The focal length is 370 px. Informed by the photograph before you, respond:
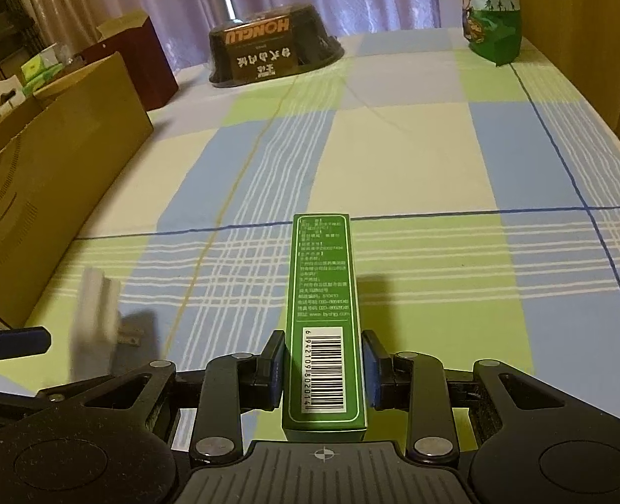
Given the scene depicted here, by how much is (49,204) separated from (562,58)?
84.0 centimetres

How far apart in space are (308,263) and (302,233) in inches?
0.72

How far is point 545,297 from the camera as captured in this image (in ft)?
0.63

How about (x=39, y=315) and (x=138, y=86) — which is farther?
(x=138, y=86)

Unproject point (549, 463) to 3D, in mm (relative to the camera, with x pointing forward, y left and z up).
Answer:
(45, -40, -36)

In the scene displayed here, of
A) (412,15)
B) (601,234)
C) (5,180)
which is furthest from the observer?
(412,15)

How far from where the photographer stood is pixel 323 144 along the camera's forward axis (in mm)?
350

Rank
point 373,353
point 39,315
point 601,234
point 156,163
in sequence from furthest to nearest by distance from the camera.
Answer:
point 156,163, point 39,315, point 601,234, point 373,353

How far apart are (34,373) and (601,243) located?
452mm

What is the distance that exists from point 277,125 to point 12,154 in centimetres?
28.7

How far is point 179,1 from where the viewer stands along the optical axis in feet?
4.12

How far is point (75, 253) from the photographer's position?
0.34 meters

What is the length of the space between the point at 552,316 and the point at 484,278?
0.165 feet

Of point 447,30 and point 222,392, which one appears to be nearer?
point 222,392

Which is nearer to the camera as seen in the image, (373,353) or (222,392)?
(222,392)

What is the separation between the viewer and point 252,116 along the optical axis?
16.85 inches

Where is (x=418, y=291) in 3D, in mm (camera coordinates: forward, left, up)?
(220, -66, -24)

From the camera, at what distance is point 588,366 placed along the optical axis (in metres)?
0.16

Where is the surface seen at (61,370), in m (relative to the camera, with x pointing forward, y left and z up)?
(0.236, 0.197, -0.093)

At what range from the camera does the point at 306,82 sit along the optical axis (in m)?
0.47

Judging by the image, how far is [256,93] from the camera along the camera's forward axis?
47.8 centimetres

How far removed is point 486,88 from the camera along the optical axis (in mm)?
368

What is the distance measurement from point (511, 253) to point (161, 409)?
223mm
